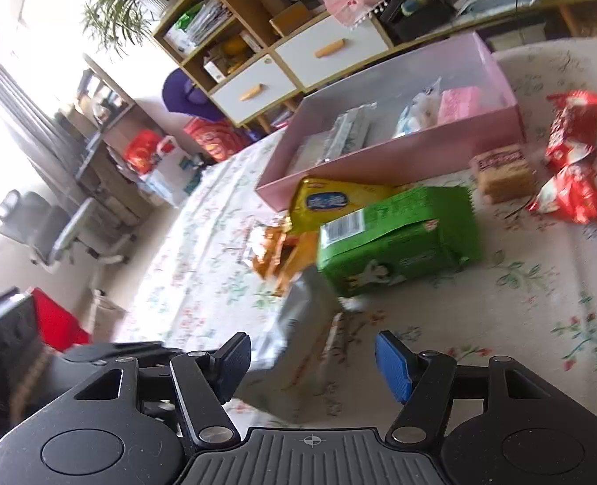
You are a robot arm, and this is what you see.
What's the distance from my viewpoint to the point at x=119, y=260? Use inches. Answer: 80.6
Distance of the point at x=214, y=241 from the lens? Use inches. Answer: 16.7
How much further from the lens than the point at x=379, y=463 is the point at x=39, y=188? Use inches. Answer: 76.9
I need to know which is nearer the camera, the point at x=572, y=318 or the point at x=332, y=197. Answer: point at x=572, y=318
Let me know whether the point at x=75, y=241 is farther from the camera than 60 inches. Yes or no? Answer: Yes.
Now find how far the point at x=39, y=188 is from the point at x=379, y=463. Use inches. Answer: 114.2
